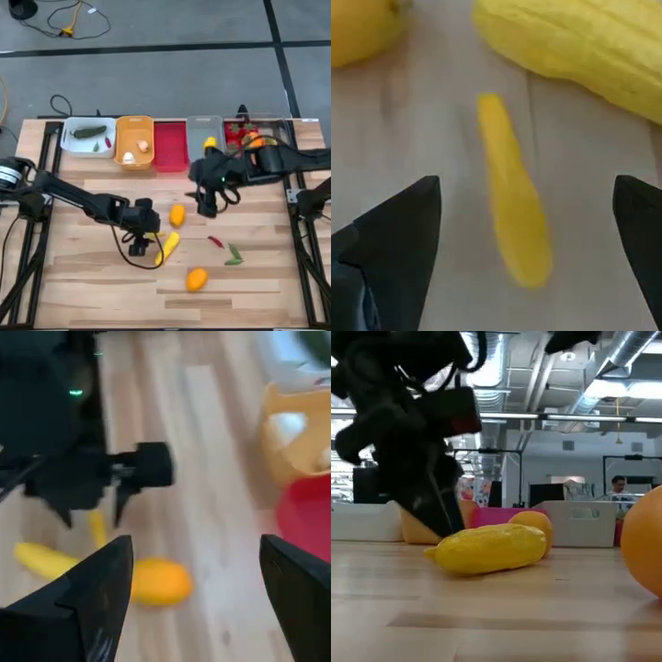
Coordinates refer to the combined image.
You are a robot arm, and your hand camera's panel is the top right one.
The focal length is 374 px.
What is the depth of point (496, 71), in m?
0.142
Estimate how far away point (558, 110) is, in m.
0.140
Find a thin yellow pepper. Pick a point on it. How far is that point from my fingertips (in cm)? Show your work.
Where the fingertips would meet: at (527, 195), depth ≈ 11.0 cm
Thin yellow pepper: at (514, 192), depth ≈ 12.1 cm
Forward = object depth - fingertip depth = 12.1 - 11.0 = 1.1 cm
Right of the fingertips ≈ -0.3 cm
Down from the fingertips ≈ 0.1 cm
Distance = √(forward² + right² + down²) = √(1.1² + (-0.3)² + 0.1²) = 1.1 cm
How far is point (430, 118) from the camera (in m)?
0.138
